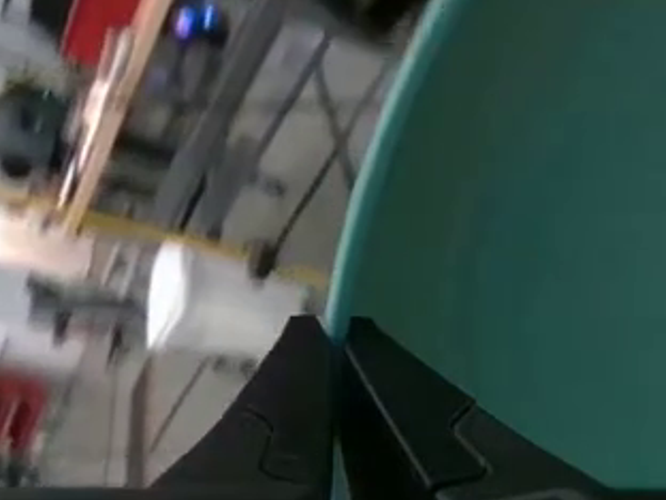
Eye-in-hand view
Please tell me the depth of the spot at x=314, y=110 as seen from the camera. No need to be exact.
About 341 centimeters
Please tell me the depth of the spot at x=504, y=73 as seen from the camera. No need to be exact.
About 11 centimeters
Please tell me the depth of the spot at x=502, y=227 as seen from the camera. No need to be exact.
About 12 centimeters
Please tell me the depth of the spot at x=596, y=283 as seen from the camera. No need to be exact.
About 13 centimeters
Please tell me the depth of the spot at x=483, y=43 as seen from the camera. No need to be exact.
About 11 centimeters
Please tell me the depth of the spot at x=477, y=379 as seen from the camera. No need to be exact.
About 13 centimeters
